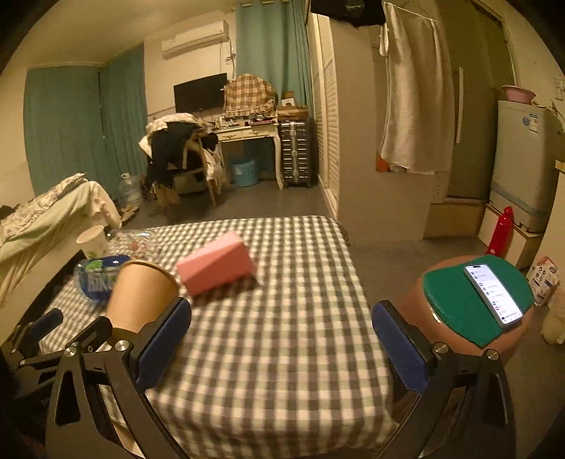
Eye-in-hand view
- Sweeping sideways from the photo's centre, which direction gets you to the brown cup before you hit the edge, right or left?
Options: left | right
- left
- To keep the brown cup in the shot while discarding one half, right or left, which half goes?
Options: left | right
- right
